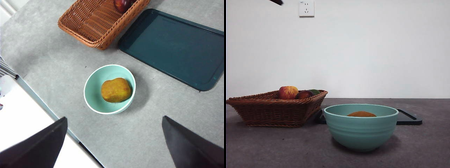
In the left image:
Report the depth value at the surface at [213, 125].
The camera is 310 mm from the surface at [213, 125].
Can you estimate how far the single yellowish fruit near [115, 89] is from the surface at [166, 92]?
Best guess: 119 mm.
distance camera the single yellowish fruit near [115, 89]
349 mm or so.
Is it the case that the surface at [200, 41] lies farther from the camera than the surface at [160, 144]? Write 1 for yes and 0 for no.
1
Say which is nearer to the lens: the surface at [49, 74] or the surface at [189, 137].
The surface at [189, 137] is closest.
